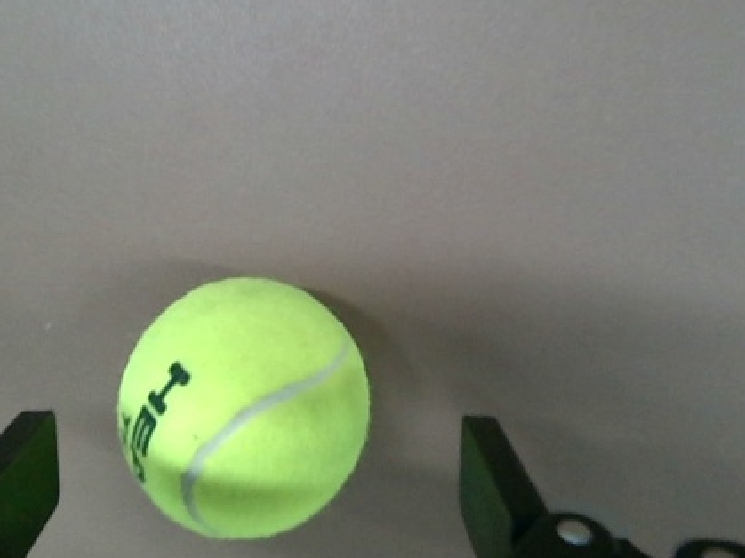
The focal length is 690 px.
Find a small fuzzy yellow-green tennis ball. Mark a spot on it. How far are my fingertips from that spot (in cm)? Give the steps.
Where the fingertips would meet: pixel (264, 430), depth: about 16.4 cm
Small fuzzy yellow-green tennis ball: pixel (244, 406), depth: about 15.3 cm
Ahead = object depth - fingertip depth = 15.3 - 16.4 = -1.1 cm
Right of the fingertips: about -0.4 cm
Down from the fingertips: about -1.0 cm
Straight-line distance = sqrt(ahead^2 + right^2 + down^2) = sqrt((-1.1)^2 + (-0.4)^2 + (-1.0)^2) = 1.5 cm
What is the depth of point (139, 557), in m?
0.223
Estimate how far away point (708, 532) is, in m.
0.207
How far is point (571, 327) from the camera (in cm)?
20.8
